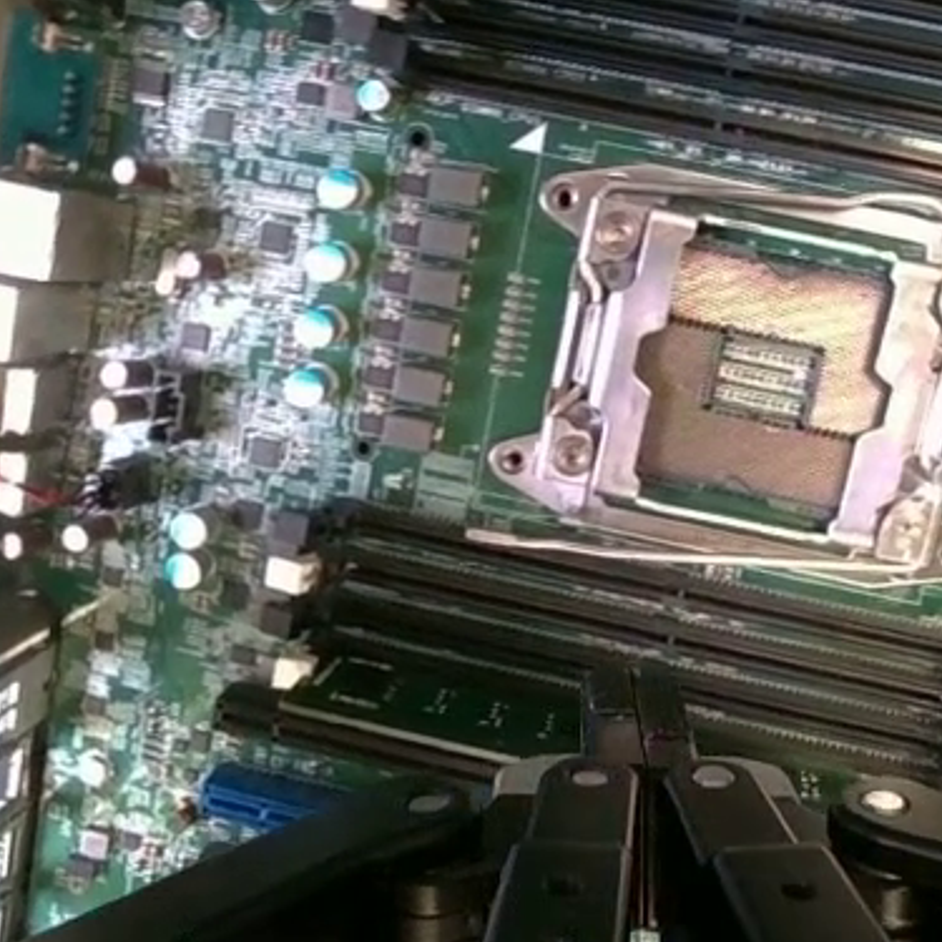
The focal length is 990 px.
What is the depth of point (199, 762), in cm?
22.8
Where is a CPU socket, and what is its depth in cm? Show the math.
Position in the image: (769, 362)
Endpoints: (749, 563), (790, 194)
Apparent span = √((790 − 749)² + (563 − 194)²) = 371 px
Physical span ≈ 7.6 cm
Distance = focal length × physical span / apparent span = 990 × 7.6 / 371 = 20.3 cm
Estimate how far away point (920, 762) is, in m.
0.205
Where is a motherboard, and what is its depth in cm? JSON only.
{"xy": [830, 320], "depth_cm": 19.9}
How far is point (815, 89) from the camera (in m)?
0.192
